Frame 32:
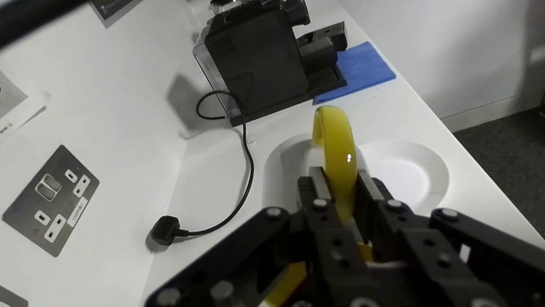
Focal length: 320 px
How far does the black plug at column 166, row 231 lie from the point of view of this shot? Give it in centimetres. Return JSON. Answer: {"answer_cm": 57.9}
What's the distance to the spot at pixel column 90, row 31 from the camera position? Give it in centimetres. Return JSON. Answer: {"answer_cm": 64.3}
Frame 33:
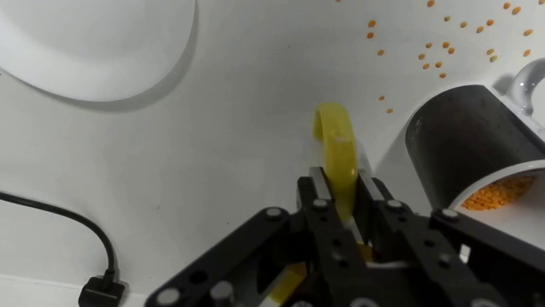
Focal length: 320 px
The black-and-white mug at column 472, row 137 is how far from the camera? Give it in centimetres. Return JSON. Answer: {"answer_cm": 20.8}
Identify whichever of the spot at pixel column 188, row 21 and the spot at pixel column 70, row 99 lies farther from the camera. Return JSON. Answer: {"answer": "spot at pixel column 70, row 99"}
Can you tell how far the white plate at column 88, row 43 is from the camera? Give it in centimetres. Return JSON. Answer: {"answer_cm": 24.8}
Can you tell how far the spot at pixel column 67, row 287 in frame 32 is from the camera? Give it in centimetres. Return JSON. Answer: {"answer_cm": 42.3}
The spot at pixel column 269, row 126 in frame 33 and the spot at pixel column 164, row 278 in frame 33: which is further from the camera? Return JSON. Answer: {"answer": "spot at pixel column 164, row 278 in frame 33"}
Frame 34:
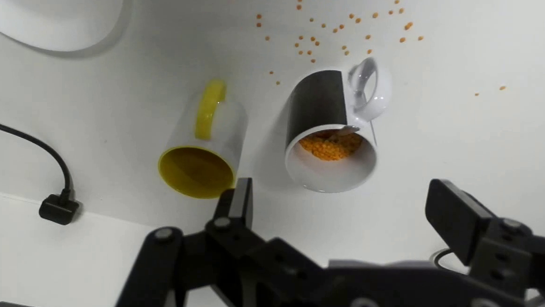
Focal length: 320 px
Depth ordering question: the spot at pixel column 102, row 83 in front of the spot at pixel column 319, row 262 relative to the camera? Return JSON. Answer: {"answer": true}
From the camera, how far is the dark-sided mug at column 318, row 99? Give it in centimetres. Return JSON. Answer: {"answer_cm": 31.0}
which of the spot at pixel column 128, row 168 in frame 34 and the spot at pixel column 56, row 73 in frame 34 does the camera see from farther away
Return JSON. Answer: {"answer": "spot at pixel column 128, row 168 in frame 34"}
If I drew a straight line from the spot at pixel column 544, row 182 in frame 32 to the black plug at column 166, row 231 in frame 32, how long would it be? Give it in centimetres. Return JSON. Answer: {"answer_cm": 156.4}
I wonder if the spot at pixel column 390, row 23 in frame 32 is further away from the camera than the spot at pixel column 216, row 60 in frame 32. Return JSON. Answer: {"answer": true}
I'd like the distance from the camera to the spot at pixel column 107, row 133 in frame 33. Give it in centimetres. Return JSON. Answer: {"answer_cm": 30.4}
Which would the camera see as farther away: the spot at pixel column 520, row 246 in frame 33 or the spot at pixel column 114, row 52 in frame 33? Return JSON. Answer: {"answer": "spot at pixel column 114, row 52 in frame 33"}
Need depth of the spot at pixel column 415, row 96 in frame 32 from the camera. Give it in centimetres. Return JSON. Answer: {"answer_cm": 66.4}
